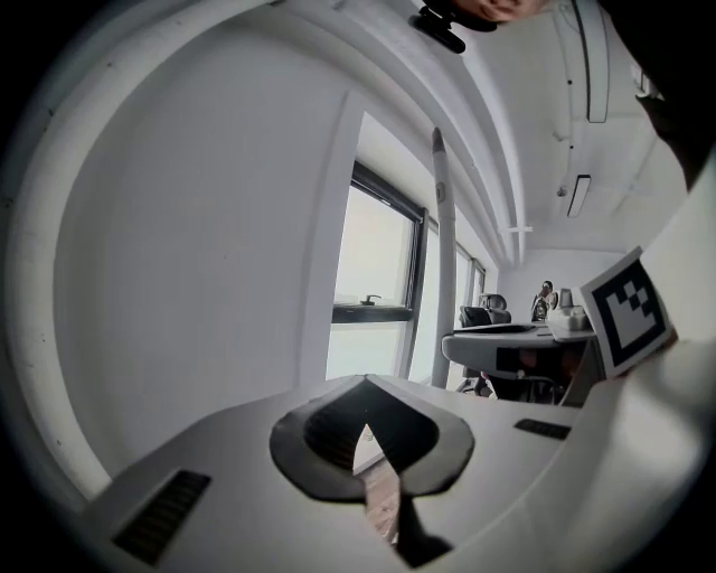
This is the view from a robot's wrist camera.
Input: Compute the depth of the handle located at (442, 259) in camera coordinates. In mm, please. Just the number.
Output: 168
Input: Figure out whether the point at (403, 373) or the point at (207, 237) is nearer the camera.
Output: point at (207, 237)
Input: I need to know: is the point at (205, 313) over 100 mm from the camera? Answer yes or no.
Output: yes
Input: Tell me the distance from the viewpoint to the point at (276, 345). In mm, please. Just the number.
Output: 422
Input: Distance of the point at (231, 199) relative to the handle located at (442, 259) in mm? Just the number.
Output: 469
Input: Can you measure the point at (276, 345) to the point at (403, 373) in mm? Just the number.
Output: 1183
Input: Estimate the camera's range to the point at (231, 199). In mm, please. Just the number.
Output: 323
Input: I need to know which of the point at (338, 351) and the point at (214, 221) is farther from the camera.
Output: point at (338, 351)
